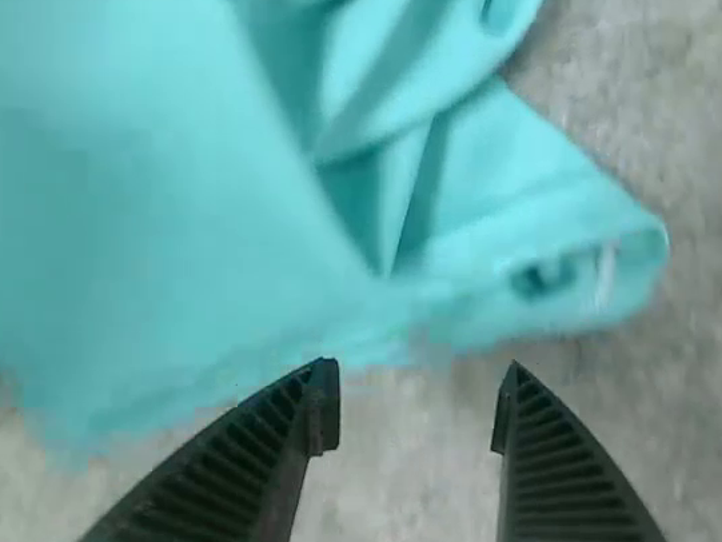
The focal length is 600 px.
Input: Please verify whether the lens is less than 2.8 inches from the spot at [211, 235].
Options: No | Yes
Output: No
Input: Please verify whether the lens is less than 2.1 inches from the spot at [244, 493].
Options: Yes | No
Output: No
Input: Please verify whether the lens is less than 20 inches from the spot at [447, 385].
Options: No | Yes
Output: Yes
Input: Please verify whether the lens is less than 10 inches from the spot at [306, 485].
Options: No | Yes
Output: Yes
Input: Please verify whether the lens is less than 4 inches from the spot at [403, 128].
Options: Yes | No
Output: No
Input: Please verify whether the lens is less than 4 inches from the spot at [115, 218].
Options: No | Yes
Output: No
